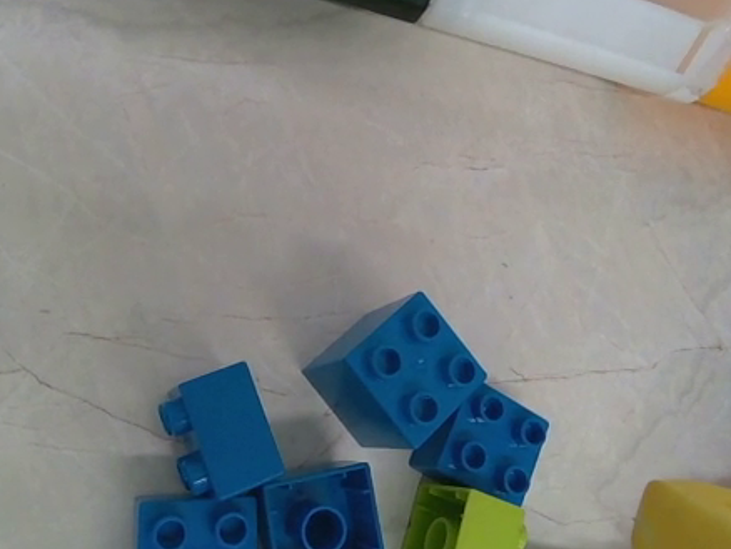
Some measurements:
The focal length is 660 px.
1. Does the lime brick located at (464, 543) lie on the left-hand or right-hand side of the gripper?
Right, no doubt.
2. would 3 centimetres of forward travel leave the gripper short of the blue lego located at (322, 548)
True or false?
True.
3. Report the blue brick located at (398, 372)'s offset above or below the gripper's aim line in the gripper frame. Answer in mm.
The TCP, moving up or down in the tool frame to center on the blue brick located at (398, 372), needs to go 28 millimetres down.
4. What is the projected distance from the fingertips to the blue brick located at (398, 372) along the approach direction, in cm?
Still 7.6 centimetres.
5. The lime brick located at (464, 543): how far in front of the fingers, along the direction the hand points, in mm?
The lime brick located at (464, 543) is 61 millimetres ahead.
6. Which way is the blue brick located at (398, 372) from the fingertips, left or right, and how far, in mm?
For the blue brick located at (398, 372): 25 millimetres right.
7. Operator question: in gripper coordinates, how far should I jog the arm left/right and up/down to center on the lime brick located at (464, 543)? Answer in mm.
The alignment correction needed for the lime brick located at (464, 543) in the gripper's frame is 45 millimetres right and 75 millimetres down.
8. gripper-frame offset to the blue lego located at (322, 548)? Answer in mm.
Using the gripper's own axes, the move from the fingertips to the blue lego located at (322, 548) is 5 millimetres right, 74 millimetres down and 59 millimetres forward.
